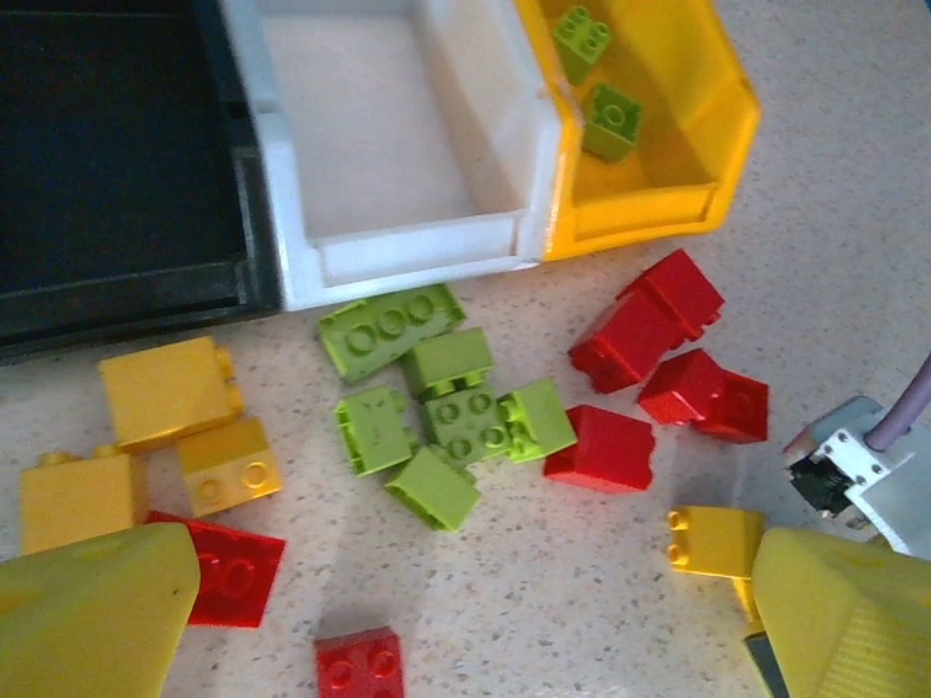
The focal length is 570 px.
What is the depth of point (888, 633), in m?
0.064
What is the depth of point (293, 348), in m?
0.253
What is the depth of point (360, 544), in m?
0.239
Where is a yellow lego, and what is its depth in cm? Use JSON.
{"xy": [169, 391], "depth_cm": 20.3}
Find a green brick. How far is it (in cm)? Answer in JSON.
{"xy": [370, 333], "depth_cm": 25.6}
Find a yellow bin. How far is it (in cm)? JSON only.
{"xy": [671, 58], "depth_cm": 31.3}
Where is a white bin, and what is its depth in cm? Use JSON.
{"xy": [405, 117], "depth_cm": 30.3}
